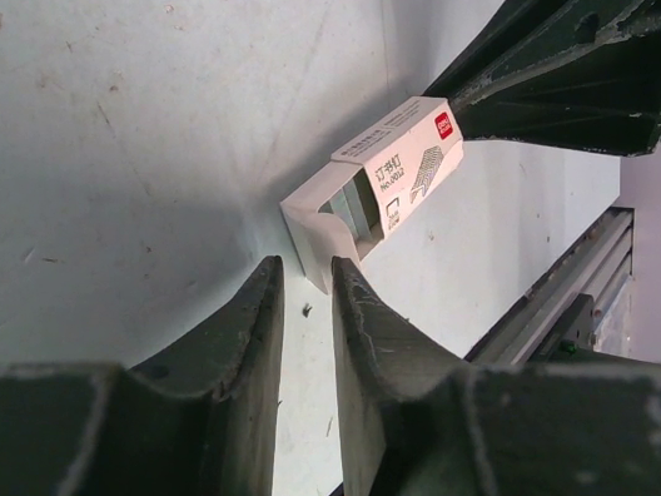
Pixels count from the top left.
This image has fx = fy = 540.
Prompt: For the white box at (358, 198), what's the left/right correction for the gripper in cm?
Response: right 1.6 centimeters

Prompt: Would the gripper still be short of the white box at (358, 198) after advancing 4 centimeters in the direction it points?
Response: no

